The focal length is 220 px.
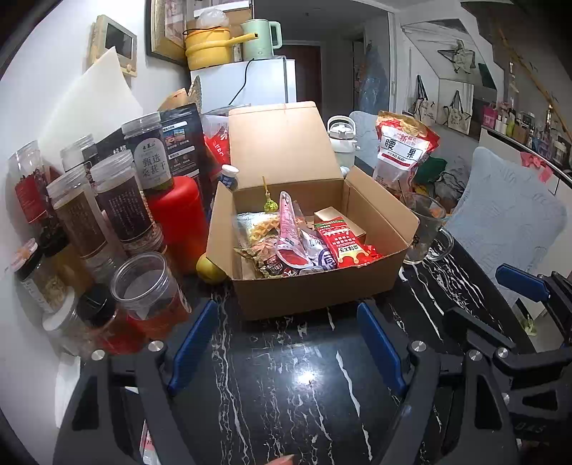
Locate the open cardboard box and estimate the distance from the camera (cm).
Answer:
(315,286), 25.6 cm

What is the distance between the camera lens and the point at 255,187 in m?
0.420

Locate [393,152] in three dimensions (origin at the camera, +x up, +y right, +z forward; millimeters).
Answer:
(201, 244, 425)

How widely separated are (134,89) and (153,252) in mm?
579

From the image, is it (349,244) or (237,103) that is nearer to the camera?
(349,244)

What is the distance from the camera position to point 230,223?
0.323 meters

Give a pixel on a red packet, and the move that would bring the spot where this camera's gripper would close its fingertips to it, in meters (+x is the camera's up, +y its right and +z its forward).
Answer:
(340, 243), offset (0.032, 0.085, 0.202)

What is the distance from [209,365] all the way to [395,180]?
49.4 centimetres

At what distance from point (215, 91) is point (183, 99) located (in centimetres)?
68.0

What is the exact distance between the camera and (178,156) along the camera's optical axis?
1.166 ft

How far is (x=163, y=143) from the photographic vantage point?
0.248 m

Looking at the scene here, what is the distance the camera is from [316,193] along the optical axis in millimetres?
452

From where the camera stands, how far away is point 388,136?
16.79 inches

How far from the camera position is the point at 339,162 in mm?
670

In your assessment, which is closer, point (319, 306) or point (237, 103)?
point (319, 306)

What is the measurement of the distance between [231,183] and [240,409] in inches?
14.70

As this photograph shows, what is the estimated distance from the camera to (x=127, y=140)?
0.209 metres

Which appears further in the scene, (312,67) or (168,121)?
(312,67)

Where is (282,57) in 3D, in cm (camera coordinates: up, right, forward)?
(96.5, -1.5, 84.7)
